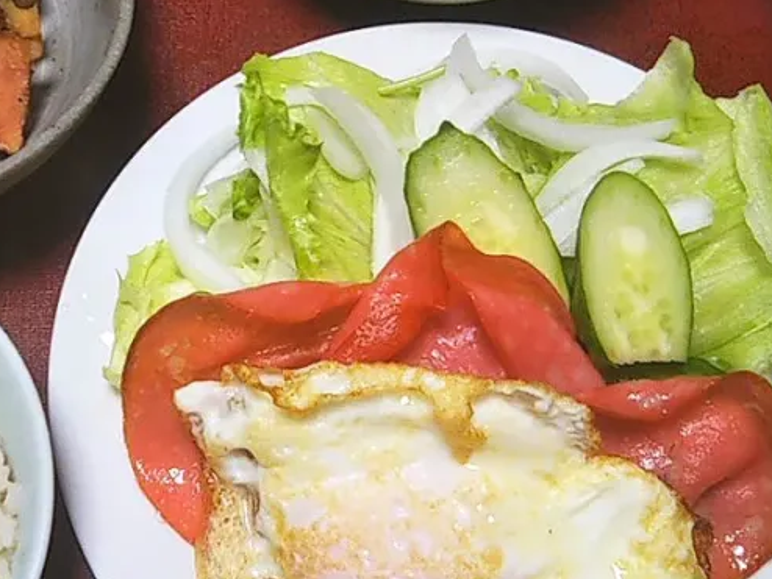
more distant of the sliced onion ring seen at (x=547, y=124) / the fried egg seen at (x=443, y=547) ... The sliced onion ring
